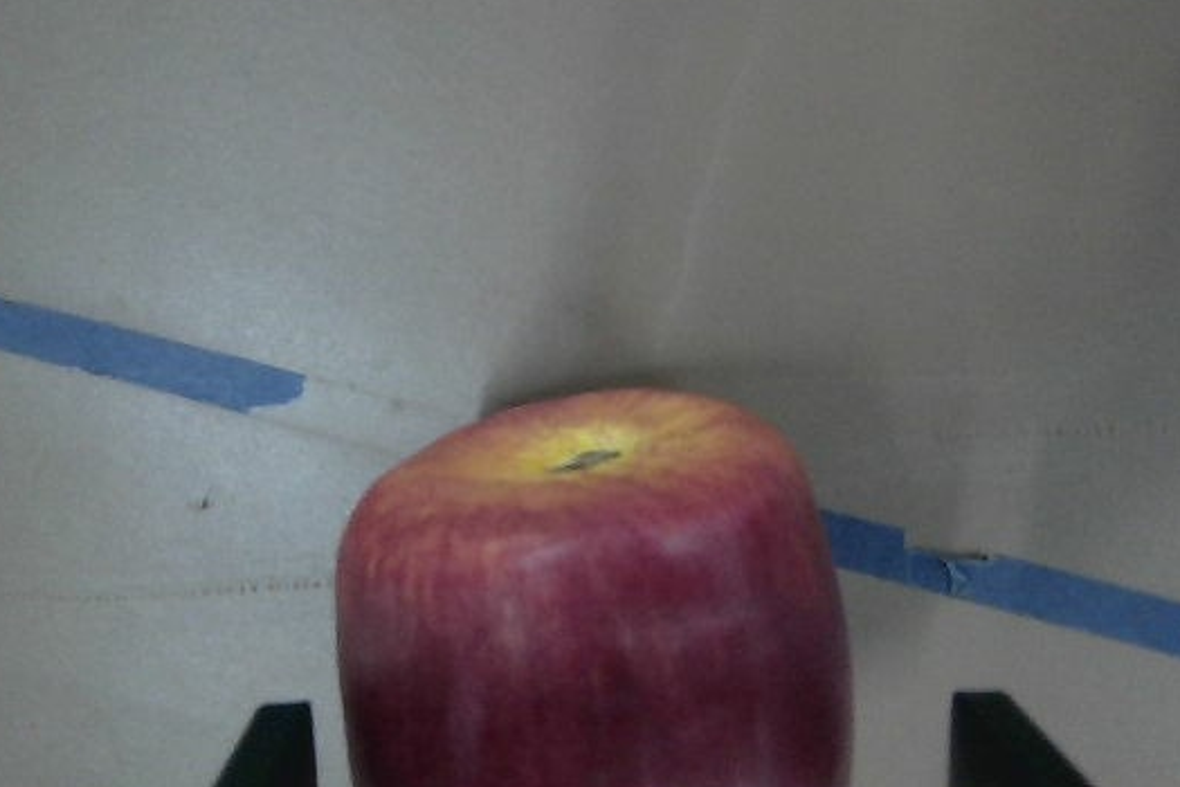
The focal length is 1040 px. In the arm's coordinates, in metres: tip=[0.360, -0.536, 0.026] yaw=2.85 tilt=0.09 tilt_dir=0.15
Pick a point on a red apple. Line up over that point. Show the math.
Red apple: at (596, 646)
Spot straight below the gripper: (626, 723)
Gap right in the picture ≈ -0.003 m
Gap up in the picture ≈ 0.028 m
Picture right, in the arm's axes = (cos(yaw), sin(yaw)) = (cos(2.85), sin(2.85)) = (-0.958, 0.287)
Picture up, in the arm's axes = (-sin(yaw), cos(yaw)) = (-0.287, -0.958)
Move = gap right × picture right + gap up × picture up = -0.003 × (-0.958, 0.287) + 0.028 × (-0.287, -0.958) = (-0.005, -0.028) m
Target = tip + move = (0.360, -0.536) + (-0.005, -0.028) = (0.355, -0.564) m
Distance to move = √((-0.005)² + (-0.028)²) = 0.028 m
Lined up before the move (within 0.02 m)? 0.028 ≥ 0.02, so no
